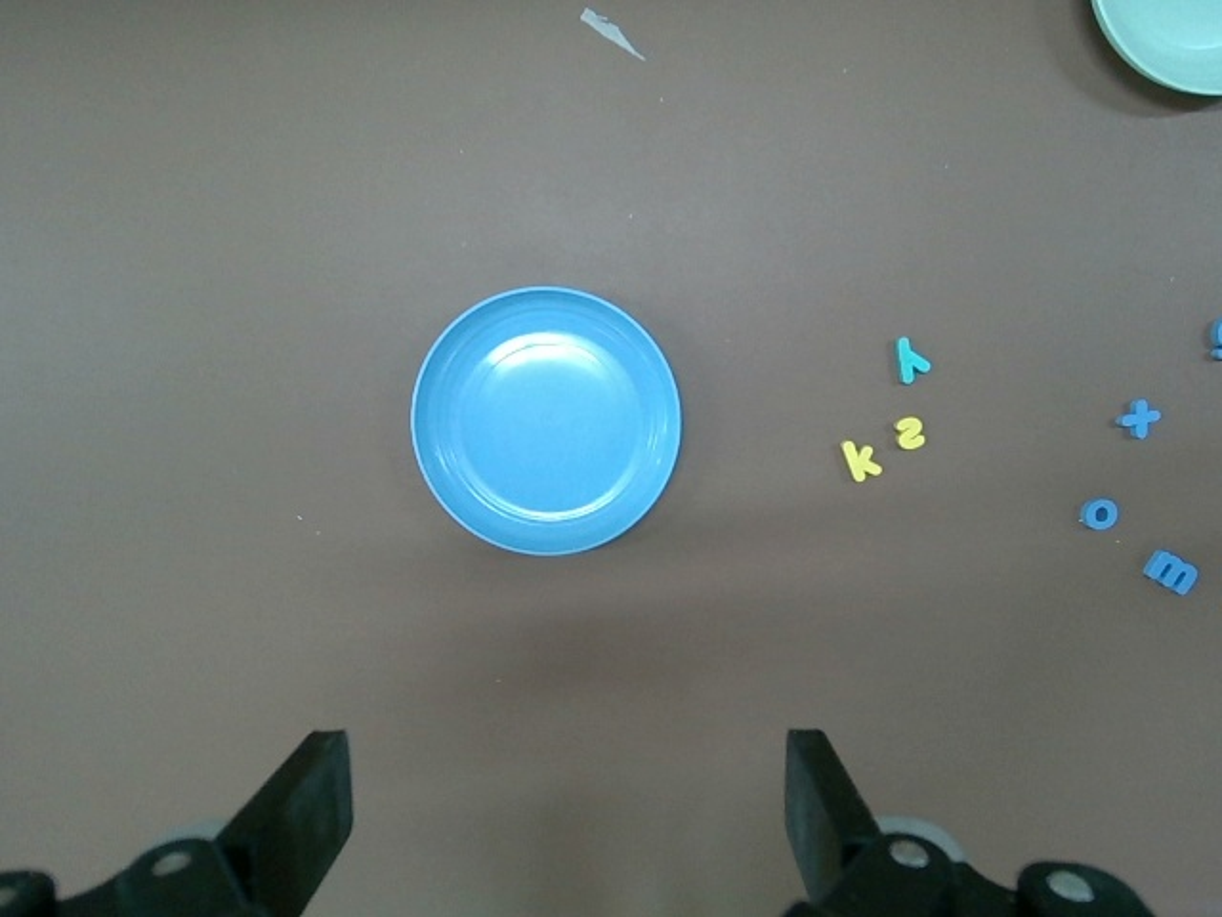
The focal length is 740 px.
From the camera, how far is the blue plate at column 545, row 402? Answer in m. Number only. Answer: 0.559
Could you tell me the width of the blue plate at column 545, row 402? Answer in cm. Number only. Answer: 19.7
